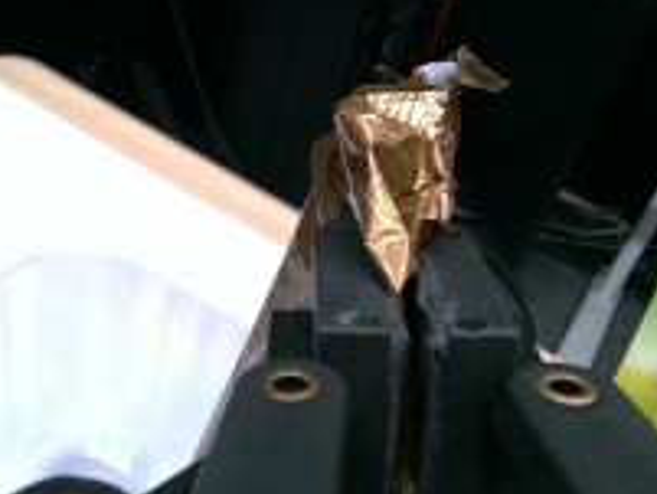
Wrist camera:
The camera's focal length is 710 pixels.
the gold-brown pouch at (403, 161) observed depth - 9 centimeters
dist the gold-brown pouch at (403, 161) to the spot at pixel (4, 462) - 20 centimeters
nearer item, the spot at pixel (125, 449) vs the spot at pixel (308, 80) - the spot at pixel (125, 449)
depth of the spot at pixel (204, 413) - 24 centimeters
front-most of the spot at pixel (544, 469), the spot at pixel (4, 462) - the spot at pixel (544, 469)
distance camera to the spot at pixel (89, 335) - 23 centimeters
